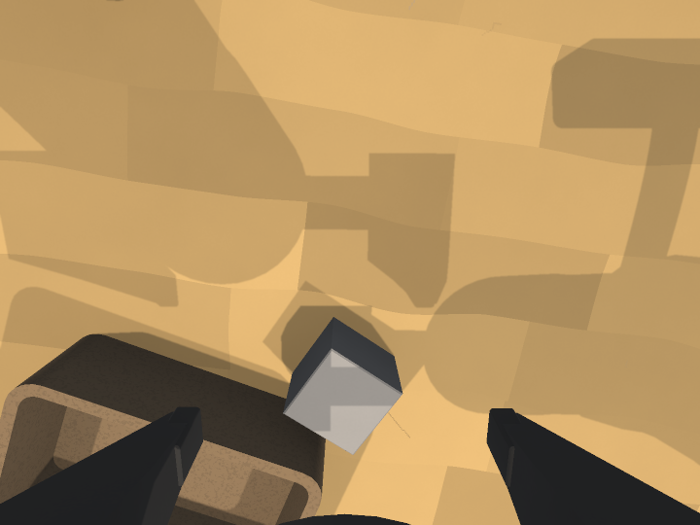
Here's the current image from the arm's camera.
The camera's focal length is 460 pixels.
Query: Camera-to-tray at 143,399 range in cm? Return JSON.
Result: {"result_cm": 17.4}
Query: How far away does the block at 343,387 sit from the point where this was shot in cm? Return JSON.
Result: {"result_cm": 17.4}
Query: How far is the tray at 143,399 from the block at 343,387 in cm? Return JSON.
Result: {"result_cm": 7.6}
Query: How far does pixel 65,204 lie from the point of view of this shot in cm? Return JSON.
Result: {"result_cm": 18.8}
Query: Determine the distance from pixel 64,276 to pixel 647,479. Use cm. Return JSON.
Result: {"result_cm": 28.6}
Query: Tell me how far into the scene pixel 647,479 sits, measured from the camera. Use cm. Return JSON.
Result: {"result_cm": 22.5}
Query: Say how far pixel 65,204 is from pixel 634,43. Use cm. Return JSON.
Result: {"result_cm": 23.2}
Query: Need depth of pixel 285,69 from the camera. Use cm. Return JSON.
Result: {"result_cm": 17.6}
